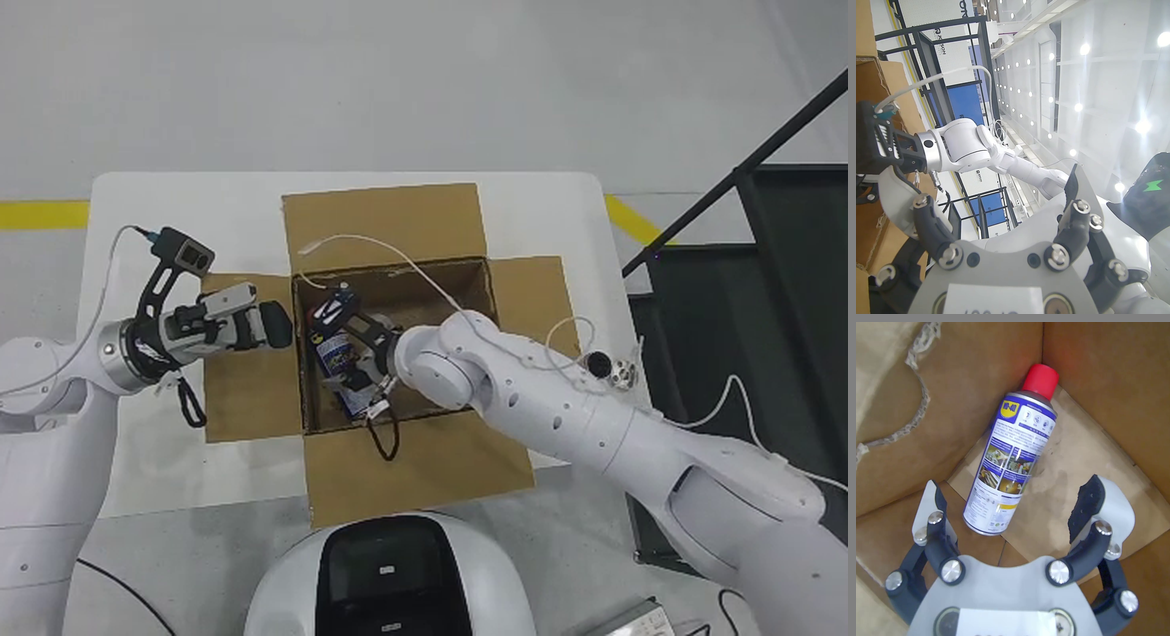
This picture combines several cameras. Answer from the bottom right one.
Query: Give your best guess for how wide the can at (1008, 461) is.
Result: 2.3 inches
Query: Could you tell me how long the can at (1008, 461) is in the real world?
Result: 7.8 inches
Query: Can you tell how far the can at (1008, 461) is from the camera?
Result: 5.7 inches
